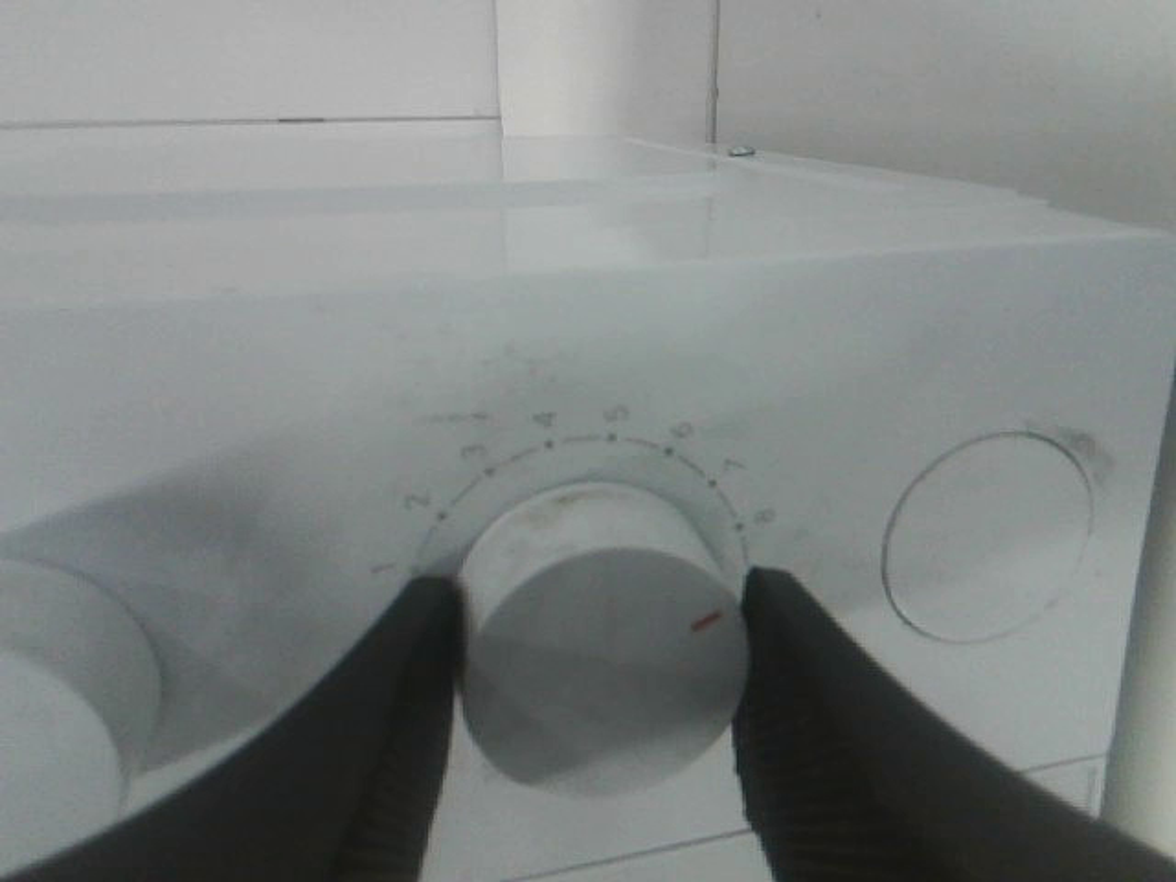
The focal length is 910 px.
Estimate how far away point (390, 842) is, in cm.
8.5
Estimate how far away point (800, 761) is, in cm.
9.1
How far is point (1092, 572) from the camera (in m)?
0.146
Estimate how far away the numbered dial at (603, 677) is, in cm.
11.4
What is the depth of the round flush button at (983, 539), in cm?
13.4
